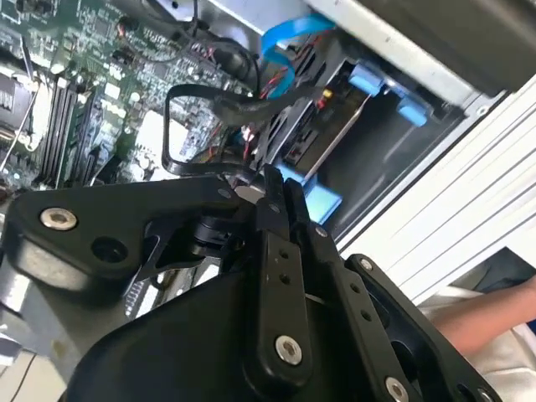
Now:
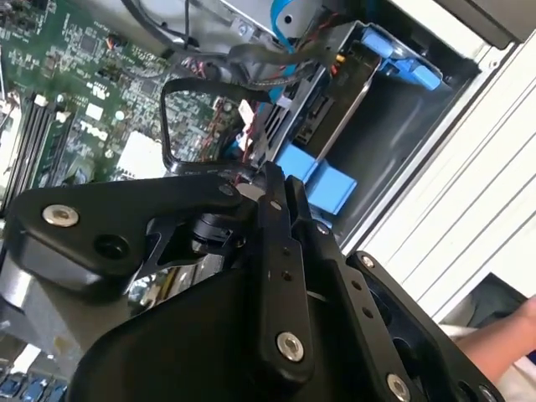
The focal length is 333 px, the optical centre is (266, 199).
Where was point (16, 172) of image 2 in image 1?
[49, 144]
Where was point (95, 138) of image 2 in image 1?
[114, 115]
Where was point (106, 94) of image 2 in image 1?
[122, 74]
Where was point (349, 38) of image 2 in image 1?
[338, 73]
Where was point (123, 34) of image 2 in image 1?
[134, 16]
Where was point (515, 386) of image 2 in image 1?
[506, 347]
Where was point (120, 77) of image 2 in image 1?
[133, 59]
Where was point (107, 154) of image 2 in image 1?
[127, 130]
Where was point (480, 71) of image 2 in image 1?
[466, 116]
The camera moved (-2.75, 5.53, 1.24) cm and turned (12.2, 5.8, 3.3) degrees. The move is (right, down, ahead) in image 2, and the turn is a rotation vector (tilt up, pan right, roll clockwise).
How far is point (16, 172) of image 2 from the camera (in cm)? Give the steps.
In image 1: (49, 144)
Lens distortion: small
With the camera's turn undone = (49, 144) rotated by (-12.2, -5.8, -3.3) degrees = (-1, 228)
Parallax in y = 228 - 172 = 56 px
Pixels from centre = 228 - 199 = 29 px
Depth = (focal length * move down - pixels from centre * move ahead) / parallax = (333 * 5.53 - 29 * 1.24) / 56 = (1841.49 - 35.96) / 56 = 1805.53 / 56 = 32.2 cm
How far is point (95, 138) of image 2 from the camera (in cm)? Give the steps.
In image 1: (114, 115)
Lens distortion: small
With the camera's turn undone = (114, 115) rotated by (-12.2, -5.8, -3.3) degrees = (73, 195)
Parallax in y = 195 - 138 = 57 px
Pixels from centre = 195 - 199 = -4 px
Depth = (focal length * move down - pixels from centre * move ahead) / parallax = (333 * 5.53 - (-4) * 1.24) / 57 = (1841.49 - (-4.96)) / 57 = 1846.45 / 57 = 32.4 cm
